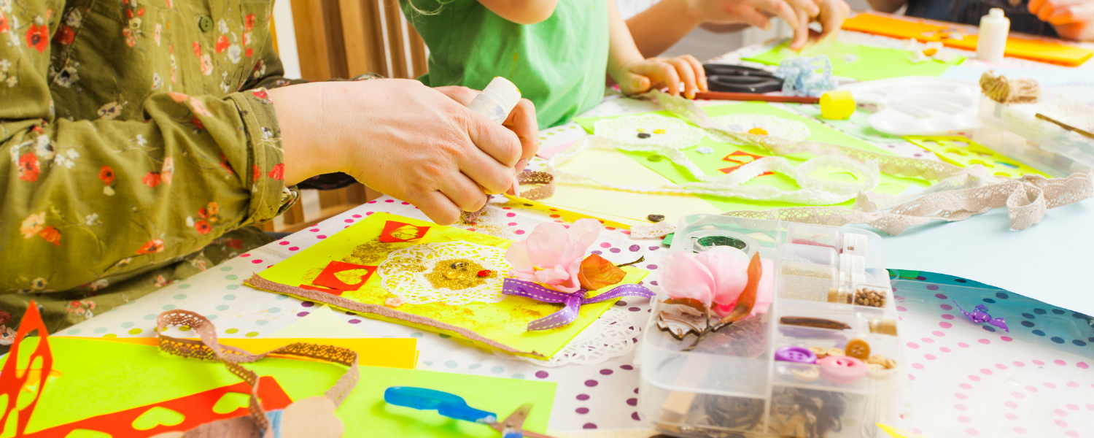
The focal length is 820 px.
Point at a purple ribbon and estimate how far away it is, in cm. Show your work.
Position in the image: (566, 299)
Opposite edges: (502, 293), (652, 297)
Span in pixels = √((652 - 502)² + (297 - 293)²) = 150 px
Real span ≈ 9.5 cm
Distance from the camera = focal length · real span / span in pixels = 820 · 9.5 / 150 = 51.9 cm
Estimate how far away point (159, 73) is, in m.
0.594
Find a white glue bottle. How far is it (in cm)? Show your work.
Position in the image: (498, 106)
Opposite edges: (494, 78), (516, 196)
Span in pixels = √((516 - 494)² + (196 - 78)²) = 120 px
Real span ≈ 8.8 cm
Distance from the camera = focal length · real span / span in pixels = 820 · 8.8 / 120 = 60.1 cm
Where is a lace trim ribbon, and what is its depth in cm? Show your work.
Position in the image: (245, 356)
Opposite edges: (157, 332), (354, 385)
Span in pixels = √((354 - 157)² + (385 - 332)²) = 204 px
Real span ≈ 11.6 cm
Distance from the camera = focal length · real span / span in pixels = 820 · 11.6 / 204 = 46.6 cm
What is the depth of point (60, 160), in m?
0.457
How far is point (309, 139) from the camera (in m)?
0.518
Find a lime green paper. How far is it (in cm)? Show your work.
Position in the image: (468, 314)
Opposite edges: (262, 271), (586, 324)
Span in pixels = √((586 - 262)² + (324 - 271)²) = 328 px
Real span ≈ 20.9 cm
Distance from the camera = focal length · real span / span in pixels = 820 · 20.9 / 328 = 52.2 cm
